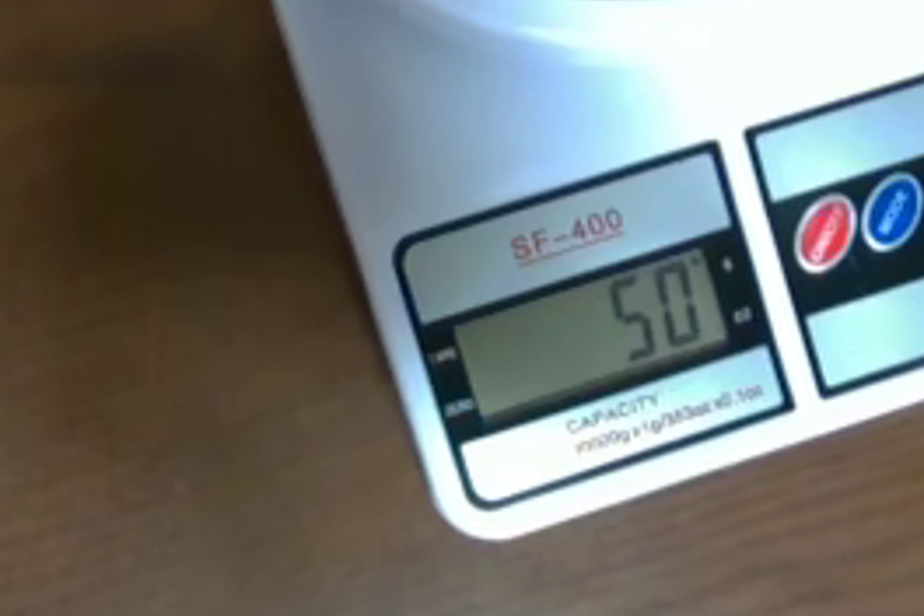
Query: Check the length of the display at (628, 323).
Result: Approximately 51 millimeters
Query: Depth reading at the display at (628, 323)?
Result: Approximately 222 millimeters
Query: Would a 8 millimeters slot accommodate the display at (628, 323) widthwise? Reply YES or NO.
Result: NO
